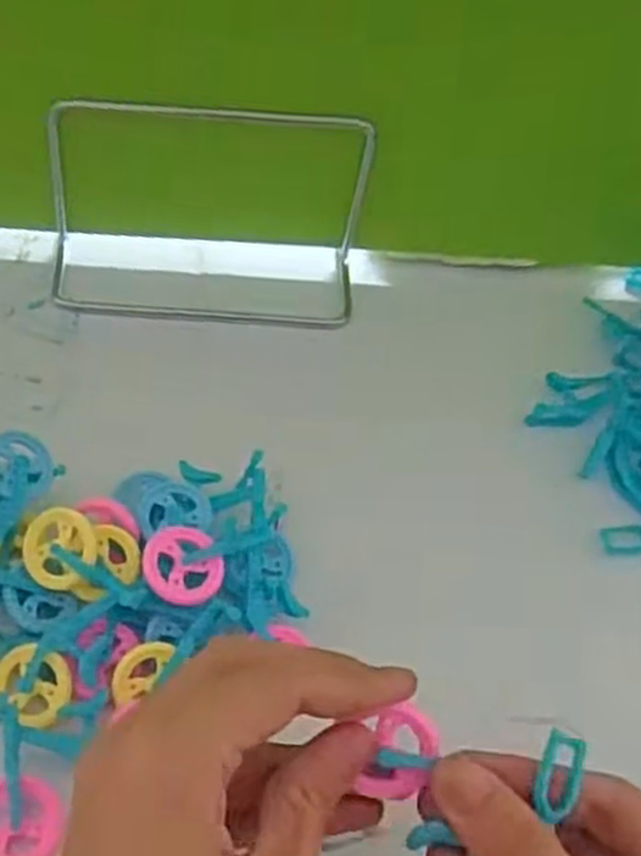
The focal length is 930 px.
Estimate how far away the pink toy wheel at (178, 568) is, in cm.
34.2
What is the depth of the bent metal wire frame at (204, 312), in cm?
44.0
